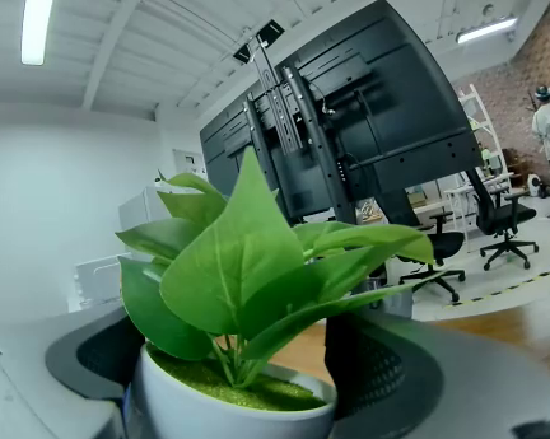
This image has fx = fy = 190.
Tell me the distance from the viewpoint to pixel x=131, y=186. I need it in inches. 70.8 in from the camera.
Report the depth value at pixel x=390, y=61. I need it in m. 0.494 m or so.
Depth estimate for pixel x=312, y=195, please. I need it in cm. Roughly 69.6 cm from the viewpoint.
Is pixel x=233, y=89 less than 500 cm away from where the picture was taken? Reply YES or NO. YES
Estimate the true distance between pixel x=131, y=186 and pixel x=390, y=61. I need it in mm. roughly 2414 mm
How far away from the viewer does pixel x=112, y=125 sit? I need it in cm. Depth: 170.4 cm.
